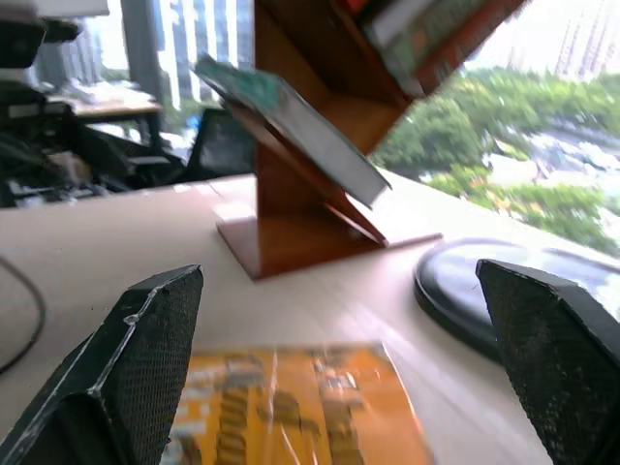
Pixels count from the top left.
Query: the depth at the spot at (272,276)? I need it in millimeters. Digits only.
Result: 416
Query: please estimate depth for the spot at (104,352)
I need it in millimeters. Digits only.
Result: 62
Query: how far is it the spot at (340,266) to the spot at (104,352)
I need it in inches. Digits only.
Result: 15.3
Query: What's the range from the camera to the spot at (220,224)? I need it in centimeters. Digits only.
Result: 52.7
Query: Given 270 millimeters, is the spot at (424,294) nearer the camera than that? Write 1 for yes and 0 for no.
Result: 0
